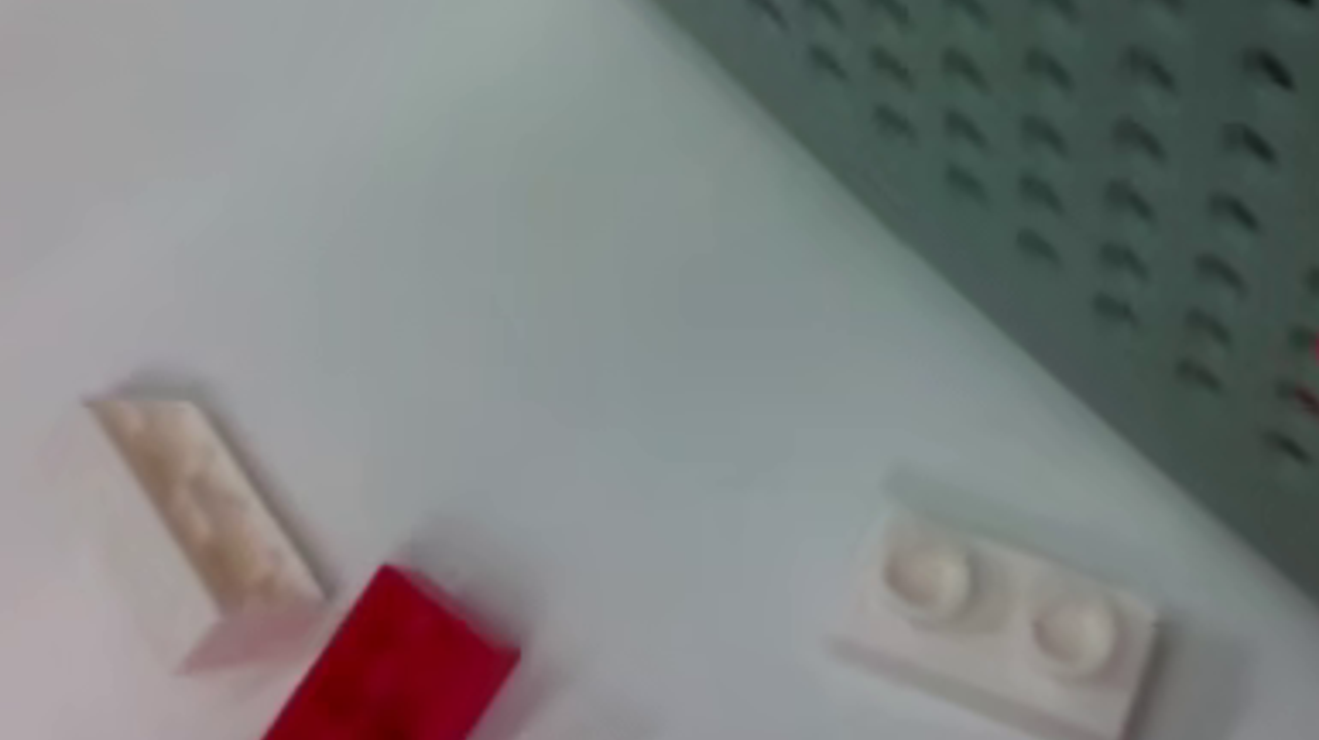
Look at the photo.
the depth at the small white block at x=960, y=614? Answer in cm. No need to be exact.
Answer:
22 centimeters
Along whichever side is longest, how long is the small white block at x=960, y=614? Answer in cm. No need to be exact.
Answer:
3 centimeters
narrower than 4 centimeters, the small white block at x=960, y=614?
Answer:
yes
